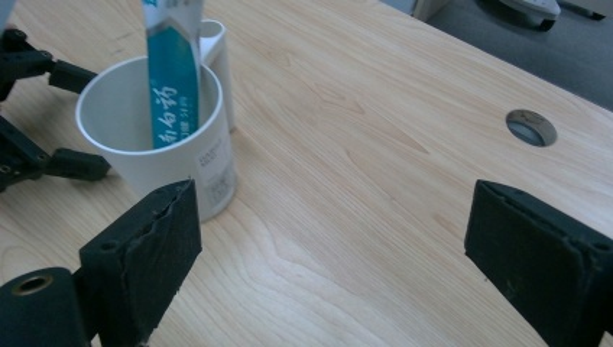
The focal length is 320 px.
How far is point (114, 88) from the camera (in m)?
0.189
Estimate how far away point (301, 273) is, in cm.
22.1
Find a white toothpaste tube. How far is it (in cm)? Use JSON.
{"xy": [172, 16], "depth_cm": 14.9}
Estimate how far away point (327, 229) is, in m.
0.240
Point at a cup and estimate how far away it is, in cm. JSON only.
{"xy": [113, 116], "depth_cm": 19.4}
